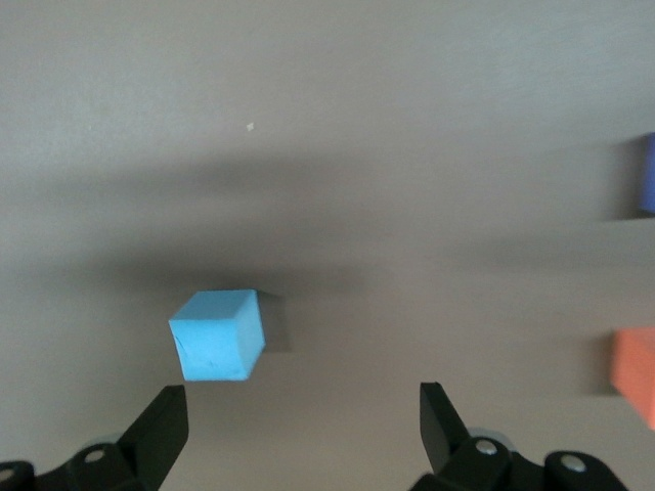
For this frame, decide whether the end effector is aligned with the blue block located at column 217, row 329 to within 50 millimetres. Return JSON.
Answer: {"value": false}
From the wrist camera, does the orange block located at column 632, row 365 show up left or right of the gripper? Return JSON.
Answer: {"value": "right"}
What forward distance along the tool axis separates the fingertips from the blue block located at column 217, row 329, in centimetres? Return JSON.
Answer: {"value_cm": 16.1}
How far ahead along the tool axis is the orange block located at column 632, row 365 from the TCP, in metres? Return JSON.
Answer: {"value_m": 0.156}
